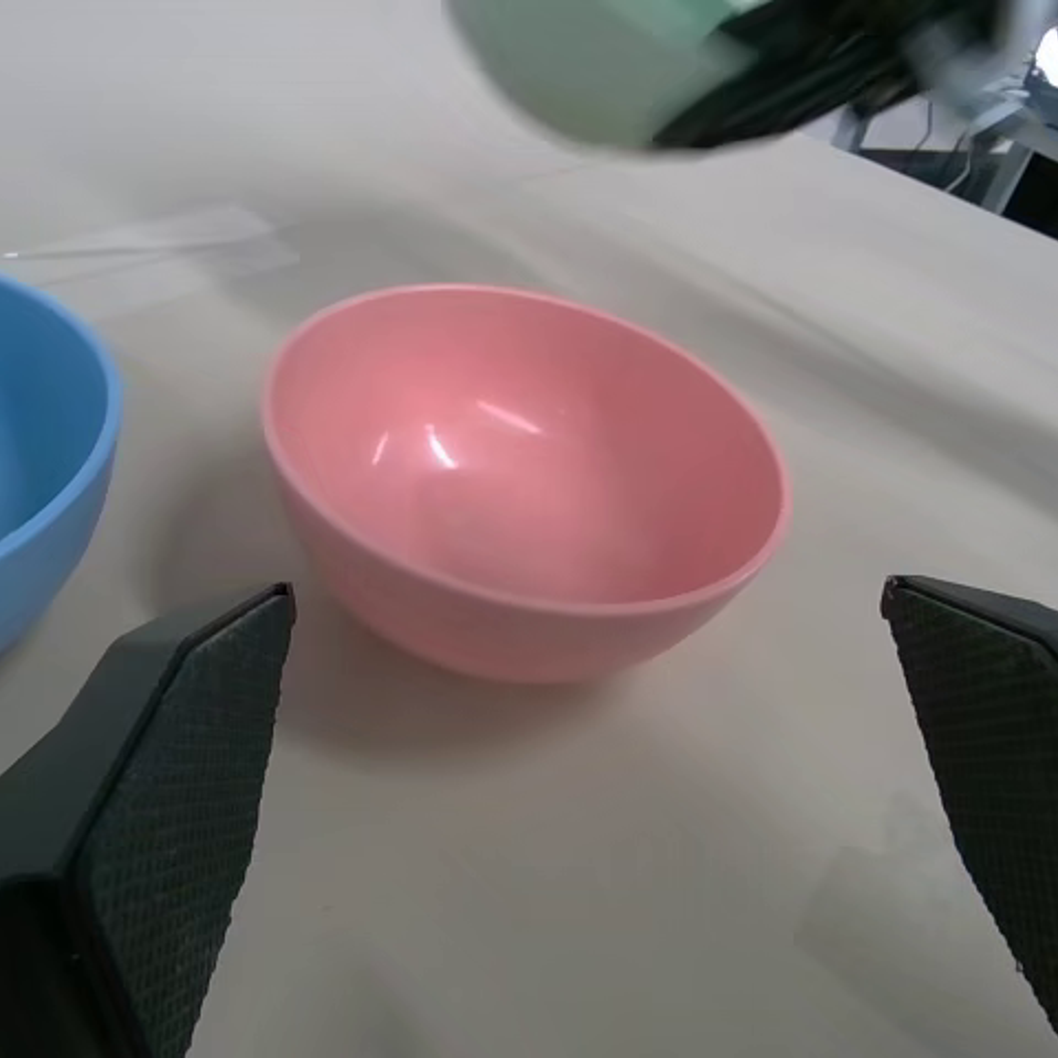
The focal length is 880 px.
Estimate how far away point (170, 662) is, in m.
0.074
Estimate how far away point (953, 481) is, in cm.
36.3
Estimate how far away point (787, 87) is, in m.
0.247
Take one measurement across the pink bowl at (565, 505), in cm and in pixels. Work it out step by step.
Real size: about 11.8 cm
Opposite edges: (264, 400), (757, 572)
Size in pixels = sqrt((757 - 264)^2 + (572 - 400)^2) = 522 px
